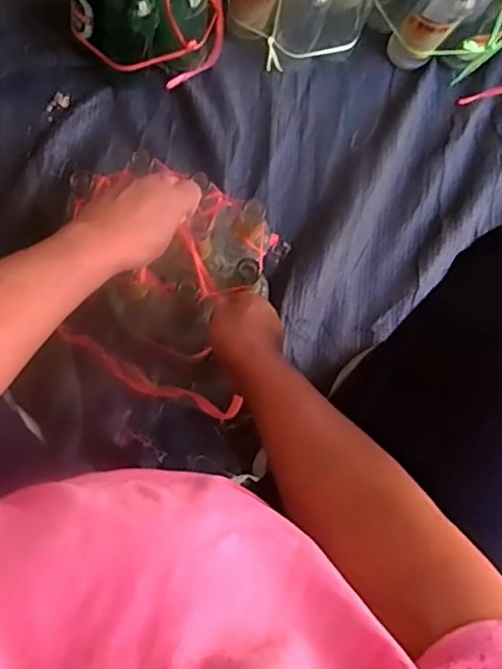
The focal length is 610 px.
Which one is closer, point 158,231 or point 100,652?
point 100,652

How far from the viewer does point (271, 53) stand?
879 millimetres

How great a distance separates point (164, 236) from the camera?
1.849 feet

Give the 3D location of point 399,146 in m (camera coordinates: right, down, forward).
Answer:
(0.221, -0.284, 0.915)

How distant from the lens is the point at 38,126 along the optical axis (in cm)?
87.9

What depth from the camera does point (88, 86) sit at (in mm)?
893

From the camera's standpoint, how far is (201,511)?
1.190 ft

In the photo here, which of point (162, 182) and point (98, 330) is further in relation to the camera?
point (98, 330)

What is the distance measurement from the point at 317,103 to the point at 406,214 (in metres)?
0.219

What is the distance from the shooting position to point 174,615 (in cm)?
28.4

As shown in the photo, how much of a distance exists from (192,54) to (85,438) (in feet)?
1.900

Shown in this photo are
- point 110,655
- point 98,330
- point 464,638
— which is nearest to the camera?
point 110,655

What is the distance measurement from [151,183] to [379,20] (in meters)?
0.589

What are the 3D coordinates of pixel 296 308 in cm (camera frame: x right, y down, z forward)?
(6.2, -3.8, 86.7)

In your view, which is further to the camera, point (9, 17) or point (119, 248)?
point (9, 17)

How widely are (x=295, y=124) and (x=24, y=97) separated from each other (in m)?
0.420

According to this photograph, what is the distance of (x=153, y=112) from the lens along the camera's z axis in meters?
0.893

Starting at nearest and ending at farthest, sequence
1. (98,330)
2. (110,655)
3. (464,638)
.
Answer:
(110,655), (464,638), (98,330)

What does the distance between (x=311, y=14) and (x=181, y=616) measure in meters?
0.789

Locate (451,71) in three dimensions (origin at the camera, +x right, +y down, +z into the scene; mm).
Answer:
(314, -414, 950)

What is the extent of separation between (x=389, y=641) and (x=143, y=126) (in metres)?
0.776

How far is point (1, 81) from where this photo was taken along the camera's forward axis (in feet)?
2.917

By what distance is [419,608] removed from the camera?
1.113ft
